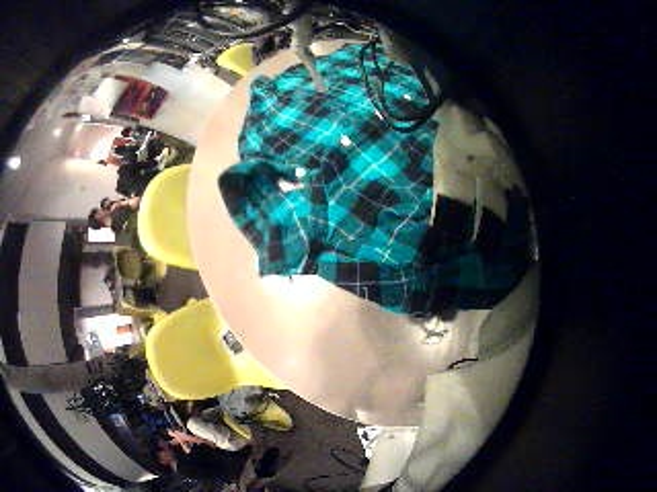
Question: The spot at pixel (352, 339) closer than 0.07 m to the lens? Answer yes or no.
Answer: no

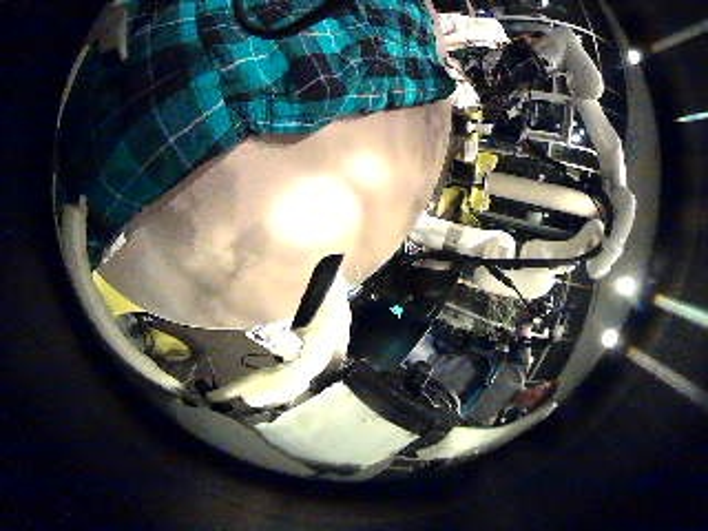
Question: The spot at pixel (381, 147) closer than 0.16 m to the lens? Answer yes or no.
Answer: no

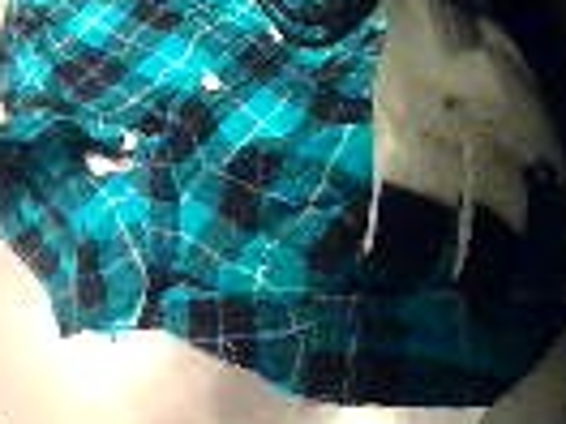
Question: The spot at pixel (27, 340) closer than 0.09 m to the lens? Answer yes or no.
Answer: no

